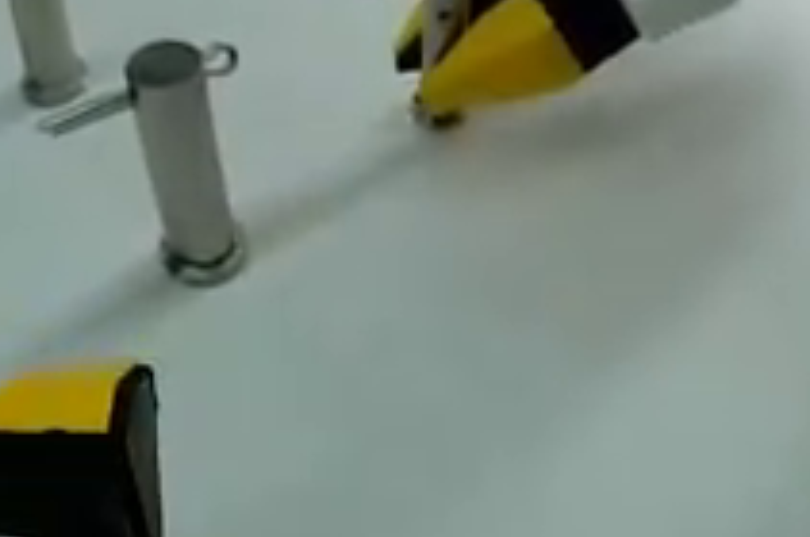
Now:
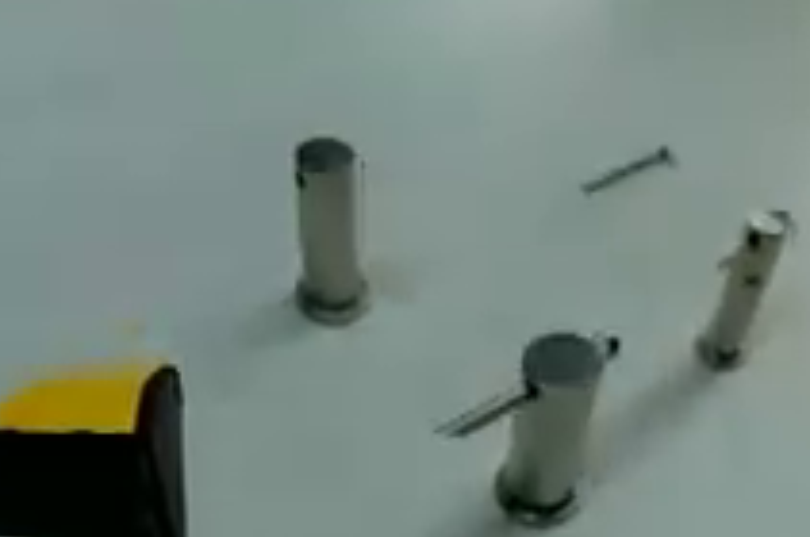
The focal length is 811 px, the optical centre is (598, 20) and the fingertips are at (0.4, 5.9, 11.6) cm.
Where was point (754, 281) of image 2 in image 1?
[448, 16]
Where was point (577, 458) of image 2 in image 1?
[213, 190]
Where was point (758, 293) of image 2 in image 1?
[456, 30]
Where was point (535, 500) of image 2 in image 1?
[192, 253]
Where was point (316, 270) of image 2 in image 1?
[37, 59]
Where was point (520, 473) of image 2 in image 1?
[167, 222]
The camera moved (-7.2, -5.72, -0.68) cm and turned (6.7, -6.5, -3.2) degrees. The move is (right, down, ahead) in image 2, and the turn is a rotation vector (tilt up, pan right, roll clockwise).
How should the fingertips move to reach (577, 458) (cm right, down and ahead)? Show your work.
Match in image 1: (213, 190)
Lens distortion: too large to triangulate
Depth ≈ 19.7 cm
Right of the camera ≈ -0.6 cm
Down from the camera ≈ 11.9 cm
From the fingertips = (right, down, depth) - fingertips = (-0.6, 11.9, 19.7) - (0.4, 5.9, 11.6) = (-1.0, 6.0, 8.1) cm
Would closing now pinch that exact spot? no
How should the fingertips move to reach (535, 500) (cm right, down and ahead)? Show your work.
Match in image 1: (192, 253)
Lens distortion: too large to triangulate
Depth ≈ 20.1 cm
Right of the camera ≈ -1.8 cm
Down from the camera ≈ 13.7 cm
From the fingertips = (right, down, depth) - fingertips = (-1.8, 13.7, 20.1) - (0.4, 5.9, 11.6) = (-2.2, 7.8, 8.5) cm
Would closing now pinch that exact spot? no
